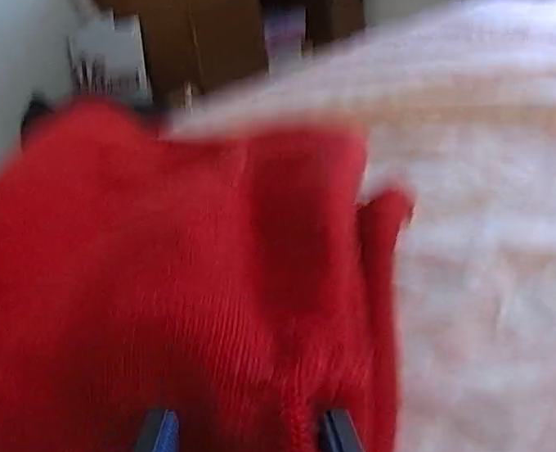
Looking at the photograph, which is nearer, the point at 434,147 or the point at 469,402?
the point at 469,402

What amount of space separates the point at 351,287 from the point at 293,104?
23.5 cm

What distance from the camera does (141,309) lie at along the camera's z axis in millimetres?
147

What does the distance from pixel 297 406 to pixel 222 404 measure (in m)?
0.019

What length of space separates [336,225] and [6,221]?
0.467ft

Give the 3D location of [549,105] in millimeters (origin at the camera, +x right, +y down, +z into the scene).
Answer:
(211, -99, 344)

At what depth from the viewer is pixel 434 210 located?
242mm

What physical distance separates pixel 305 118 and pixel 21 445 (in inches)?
10.97

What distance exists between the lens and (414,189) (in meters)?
0.260

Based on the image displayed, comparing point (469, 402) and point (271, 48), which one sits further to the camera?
point (271, 48)

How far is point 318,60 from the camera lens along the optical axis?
54.3cm

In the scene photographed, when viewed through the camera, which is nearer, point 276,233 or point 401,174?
point 276,233

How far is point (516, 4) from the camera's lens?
0.968m

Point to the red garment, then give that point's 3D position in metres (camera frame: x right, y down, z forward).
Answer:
(125, 302), at (-0.048, 0.023, 0.152)

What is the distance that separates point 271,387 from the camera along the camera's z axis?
122 millimetres

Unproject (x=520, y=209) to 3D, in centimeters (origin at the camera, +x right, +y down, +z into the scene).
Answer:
(12.9, -1.2, 24.6)

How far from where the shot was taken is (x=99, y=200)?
22.9 centimetres

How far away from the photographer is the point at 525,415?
0.508ft
